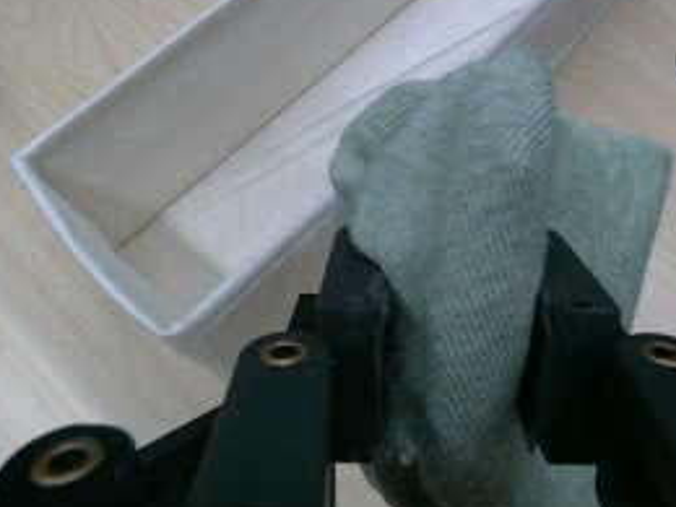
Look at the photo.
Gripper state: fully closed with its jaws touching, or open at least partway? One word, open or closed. Open
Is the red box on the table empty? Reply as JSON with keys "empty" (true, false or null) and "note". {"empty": null, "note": "There's no red box; the box in view is white, and nothing shows in the visible part of it."}
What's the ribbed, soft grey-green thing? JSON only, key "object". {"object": "knitted fabric item, possibly a sock"}
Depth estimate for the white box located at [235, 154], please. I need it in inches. 12.8 in.
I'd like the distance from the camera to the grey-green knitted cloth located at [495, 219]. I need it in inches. 3.0 in.
